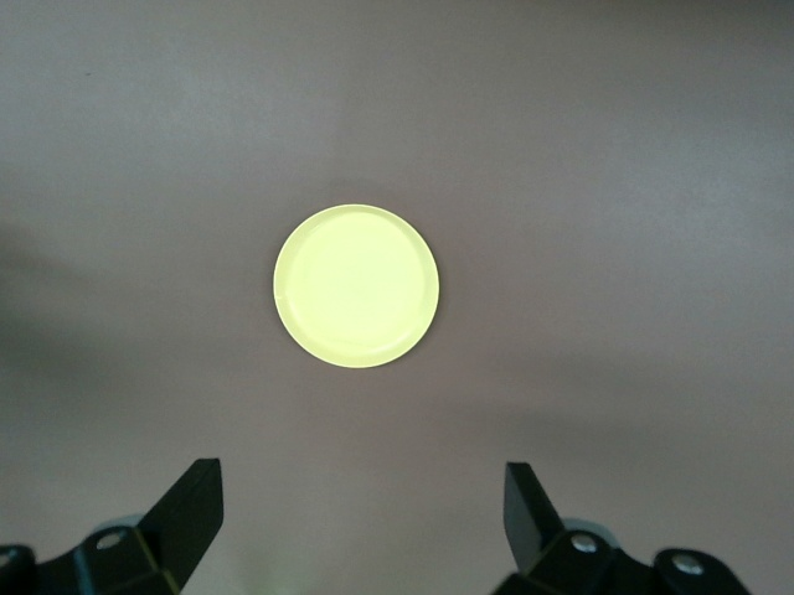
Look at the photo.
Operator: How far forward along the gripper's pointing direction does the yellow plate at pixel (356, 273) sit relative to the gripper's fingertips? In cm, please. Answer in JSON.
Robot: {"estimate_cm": 39.2}
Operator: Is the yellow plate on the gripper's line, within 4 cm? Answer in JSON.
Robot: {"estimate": false}
